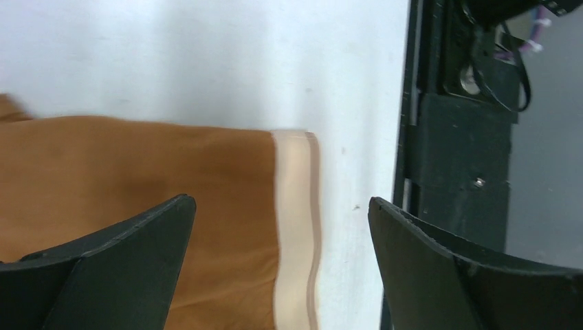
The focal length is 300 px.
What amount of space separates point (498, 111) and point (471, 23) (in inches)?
3.92

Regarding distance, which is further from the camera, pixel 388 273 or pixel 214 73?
pixel 214 73

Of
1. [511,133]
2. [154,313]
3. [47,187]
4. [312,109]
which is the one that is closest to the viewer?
[154,313]

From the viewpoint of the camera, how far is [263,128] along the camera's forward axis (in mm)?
223

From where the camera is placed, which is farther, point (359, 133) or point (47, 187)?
point (359, 133)

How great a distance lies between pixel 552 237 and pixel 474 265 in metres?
0.426

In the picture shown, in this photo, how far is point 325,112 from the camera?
0.242 m

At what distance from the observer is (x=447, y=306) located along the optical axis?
7.4 cm

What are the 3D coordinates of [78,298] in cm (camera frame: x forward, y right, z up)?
(6.9, -5.0, -3.1)

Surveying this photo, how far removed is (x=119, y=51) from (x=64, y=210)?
0.334ft

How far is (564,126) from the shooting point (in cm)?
37.4

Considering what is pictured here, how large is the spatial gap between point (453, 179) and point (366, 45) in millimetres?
161

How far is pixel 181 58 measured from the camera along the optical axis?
0.199 m

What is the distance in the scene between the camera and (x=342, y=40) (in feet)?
0.808

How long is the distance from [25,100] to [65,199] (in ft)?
0.198

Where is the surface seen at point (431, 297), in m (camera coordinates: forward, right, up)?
(0.082, 0.039, -0.036)

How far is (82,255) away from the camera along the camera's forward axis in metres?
0.074

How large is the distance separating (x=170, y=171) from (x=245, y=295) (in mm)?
106

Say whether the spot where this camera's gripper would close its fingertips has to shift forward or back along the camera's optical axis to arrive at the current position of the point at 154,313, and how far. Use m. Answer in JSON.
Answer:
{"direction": "back", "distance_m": 0.042}

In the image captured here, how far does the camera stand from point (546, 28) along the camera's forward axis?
349mm

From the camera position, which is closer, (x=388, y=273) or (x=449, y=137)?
(x=388, y=273)

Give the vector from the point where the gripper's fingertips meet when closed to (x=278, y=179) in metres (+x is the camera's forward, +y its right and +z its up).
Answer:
(0.079, -0.003, 0.009)

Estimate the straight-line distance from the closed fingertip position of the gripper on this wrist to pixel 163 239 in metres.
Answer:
0.057

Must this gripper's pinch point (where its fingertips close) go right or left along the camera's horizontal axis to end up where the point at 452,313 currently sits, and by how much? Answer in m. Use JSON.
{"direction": "right", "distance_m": 0.045}

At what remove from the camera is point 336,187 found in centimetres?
24.9

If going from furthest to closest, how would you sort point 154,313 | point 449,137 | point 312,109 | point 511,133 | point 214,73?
point 511,133, point 449,137, point 312,109, point 214,73, point 154,313

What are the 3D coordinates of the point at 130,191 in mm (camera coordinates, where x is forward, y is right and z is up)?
(185, -100, -14)
